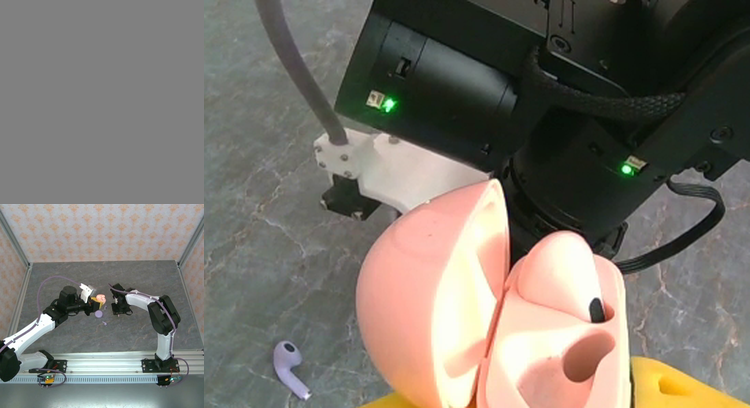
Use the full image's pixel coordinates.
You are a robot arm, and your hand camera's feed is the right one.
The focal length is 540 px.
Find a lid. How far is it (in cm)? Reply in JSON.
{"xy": [422, 303], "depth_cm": 6.3}
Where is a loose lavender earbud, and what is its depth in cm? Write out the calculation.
Position in the image: (288, 366)
Edges: (283, 341), (295, 395)
Size in pixels = √((295 − 283)² + (395 − 341)²) = 55 px
True size ≈ 2.9 cm
Depth = focal length × true size / size in pixels = 540 × 2.9 / 55 = 28.5 cm
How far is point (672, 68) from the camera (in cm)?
15.3
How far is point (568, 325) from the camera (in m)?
0.08
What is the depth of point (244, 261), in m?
0.32
